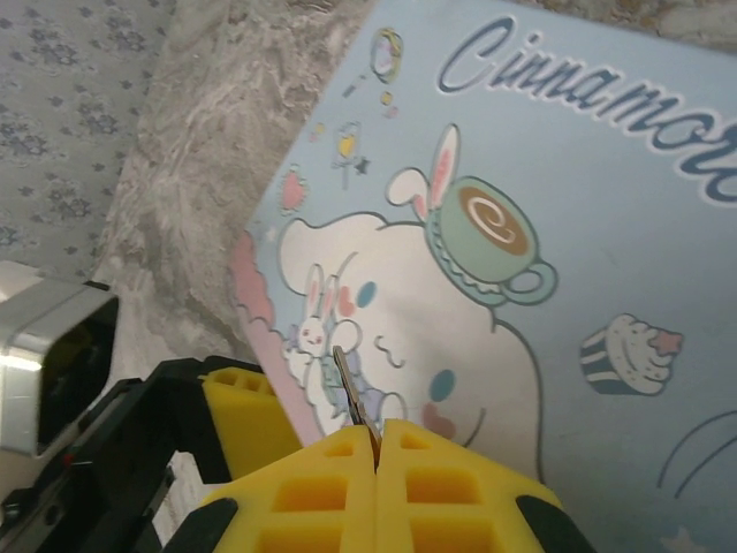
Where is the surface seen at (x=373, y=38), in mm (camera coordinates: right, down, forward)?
(1, -78, 147)

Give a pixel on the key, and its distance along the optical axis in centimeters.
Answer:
(350,386), 11.5 centimeters

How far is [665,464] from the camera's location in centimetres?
7.2

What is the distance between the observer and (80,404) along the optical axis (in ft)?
0.48

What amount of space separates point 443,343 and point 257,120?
0.975 ft

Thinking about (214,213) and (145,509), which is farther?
(214,213)

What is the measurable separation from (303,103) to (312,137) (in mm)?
168

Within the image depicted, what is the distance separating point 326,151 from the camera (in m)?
0.15

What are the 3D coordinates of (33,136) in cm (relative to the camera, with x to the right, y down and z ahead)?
(-40.8, -17.1, 54.1)

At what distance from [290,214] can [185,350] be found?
0.23 m

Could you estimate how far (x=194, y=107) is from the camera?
44.1 cm

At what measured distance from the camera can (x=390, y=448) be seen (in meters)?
0.08

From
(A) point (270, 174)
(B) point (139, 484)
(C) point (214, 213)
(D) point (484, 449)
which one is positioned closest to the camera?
(D) point (484, 449)

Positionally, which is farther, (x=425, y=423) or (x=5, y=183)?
(x=5, y=183)

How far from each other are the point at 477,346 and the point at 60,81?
0.66 meters

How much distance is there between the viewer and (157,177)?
46.7 cm

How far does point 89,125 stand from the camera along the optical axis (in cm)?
57.7

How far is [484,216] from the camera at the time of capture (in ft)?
0.34
